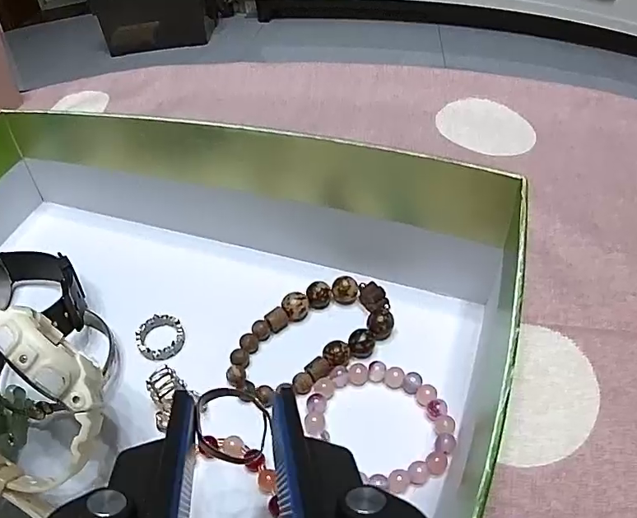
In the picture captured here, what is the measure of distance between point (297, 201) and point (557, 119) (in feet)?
0.780

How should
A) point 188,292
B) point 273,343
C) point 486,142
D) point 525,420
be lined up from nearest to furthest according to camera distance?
1. point 525,420
2. point 273,343
3. point 188,292
4. point 486,142

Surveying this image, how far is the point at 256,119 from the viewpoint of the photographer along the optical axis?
34.8cm

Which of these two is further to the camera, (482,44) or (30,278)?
(482,44)

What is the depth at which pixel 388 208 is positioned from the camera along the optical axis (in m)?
0.207

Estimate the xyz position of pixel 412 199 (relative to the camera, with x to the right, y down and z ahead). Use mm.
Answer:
(38, -23, 199)

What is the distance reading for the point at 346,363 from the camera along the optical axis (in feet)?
0.674

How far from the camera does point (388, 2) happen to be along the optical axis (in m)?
1.571

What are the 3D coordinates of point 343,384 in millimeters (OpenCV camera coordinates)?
(11, 50, 200)

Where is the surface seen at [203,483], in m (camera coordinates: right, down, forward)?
(-0.041, 0.084, 0.171)

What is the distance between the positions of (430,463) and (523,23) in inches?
69.22

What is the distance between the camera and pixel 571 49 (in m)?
1.506

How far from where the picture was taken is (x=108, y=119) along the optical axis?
224 millimetres

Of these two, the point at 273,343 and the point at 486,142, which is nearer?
the point at 273,343

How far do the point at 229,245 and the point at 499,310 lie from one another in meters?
0.143

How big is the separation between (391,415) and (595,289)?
13.0 cm

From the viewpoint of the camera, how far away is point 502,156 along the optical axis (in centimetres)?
31.1

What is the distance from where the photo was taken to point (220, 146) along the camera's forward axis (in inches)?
8.42

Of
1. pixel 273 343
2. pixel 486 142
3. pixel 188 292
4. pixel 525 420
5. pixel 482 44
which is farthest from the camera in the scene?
pixel 482 44

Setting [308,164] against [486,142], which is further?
[486,142]

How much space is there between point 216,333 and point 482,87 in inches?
11.06

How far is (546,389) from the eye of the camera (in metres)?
0.196

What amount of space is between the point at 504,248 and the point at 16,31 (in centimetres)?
272.3
